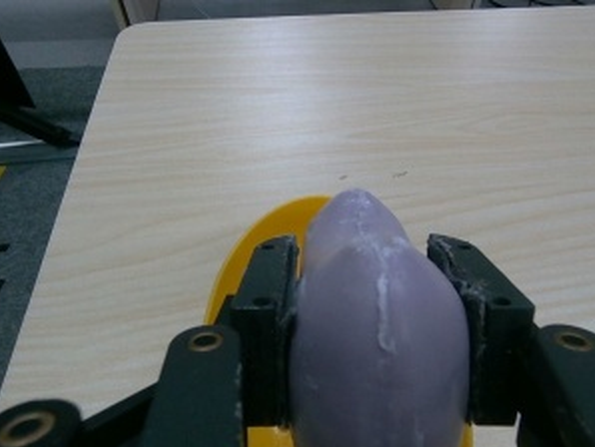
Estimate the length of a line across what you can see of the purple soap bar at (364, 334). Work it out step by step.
Physical span ≈ 3.0 cm
Endpoints: (294, 334), (468, 334)
Span in the image = 468 − 294 = 174 px
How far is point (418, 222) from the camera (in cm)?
23.5
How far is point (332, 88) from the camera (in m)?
0.309
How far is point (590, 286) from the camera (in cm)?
21.3
